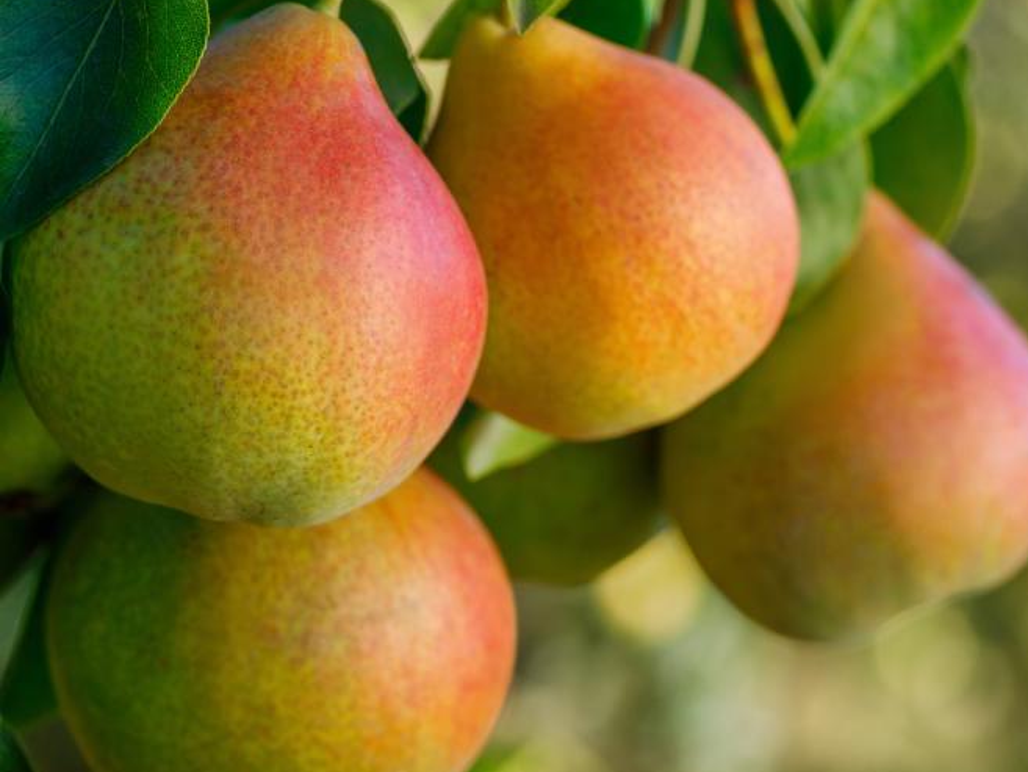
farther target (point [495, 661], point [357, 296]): point [495, 661]
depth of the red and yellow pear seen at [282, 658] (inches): 18.9
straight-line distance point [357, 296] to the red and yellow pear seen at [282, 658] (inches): 3.2
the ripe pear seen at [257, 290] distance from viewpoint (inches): 16.5
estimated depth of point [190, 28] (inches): 16.6
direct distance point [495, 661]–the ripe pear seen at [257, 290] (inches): 4.2
